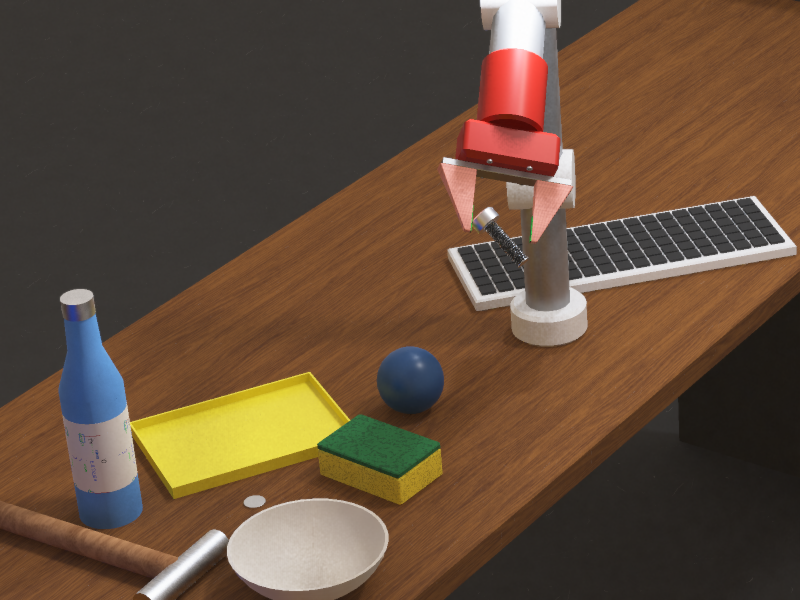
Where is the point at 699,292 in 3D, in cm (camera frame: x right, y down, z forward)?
(31.8, -0.8, 258.9)

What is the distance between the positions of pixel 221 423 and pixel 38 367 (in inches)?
68.73

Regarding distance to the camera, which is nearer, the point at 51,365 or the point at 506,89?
the point at 506,89

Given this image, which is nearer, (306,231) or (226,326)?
(226,326)

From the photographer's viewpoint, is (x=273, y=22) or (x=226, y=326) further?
(x=273, y=22)

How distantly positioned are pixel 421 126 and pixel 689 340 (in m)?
2.396

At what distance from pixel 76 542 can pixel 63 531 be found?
0.019 meters

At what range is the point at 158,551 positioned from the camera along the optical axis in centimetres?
219.6

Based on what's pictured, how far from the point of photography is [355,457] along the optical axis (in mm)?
2286

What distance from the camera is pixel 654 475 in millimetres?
3675

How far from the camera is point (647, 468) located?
12.117ft

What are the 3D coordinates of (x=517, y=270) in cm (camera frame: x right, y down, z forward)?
(12.7, -3.2, 263.1)

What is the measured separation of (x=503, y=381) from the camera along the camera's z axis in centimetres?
245.8

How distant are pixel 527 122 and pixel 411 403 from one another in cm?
44.5

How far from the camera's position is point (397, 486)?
89.09 inches

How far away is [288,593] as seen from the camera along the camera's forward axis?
6.893 ft

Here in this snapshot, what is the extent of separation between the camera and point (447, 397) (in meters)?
2.439
